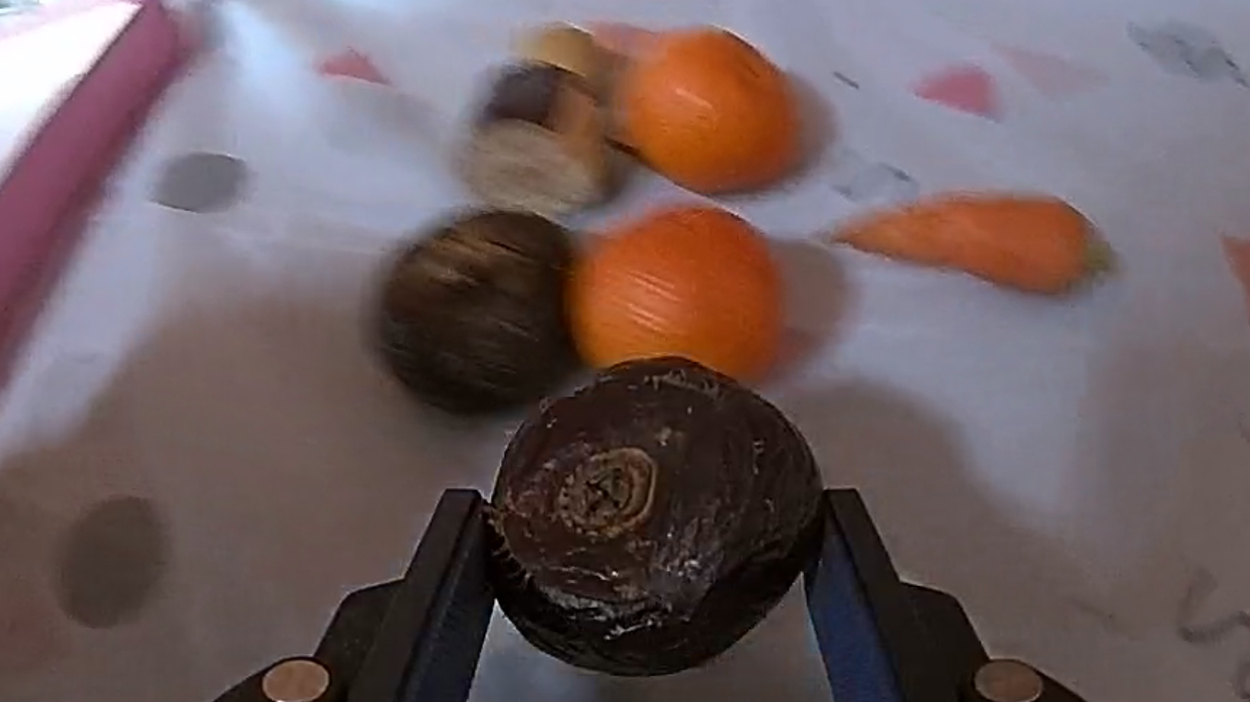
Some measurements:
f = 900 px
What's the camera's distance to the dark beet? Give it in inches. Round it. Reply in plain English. The dark beet sits about 4 inches away.
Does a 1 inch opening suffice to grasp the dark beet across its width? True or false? false
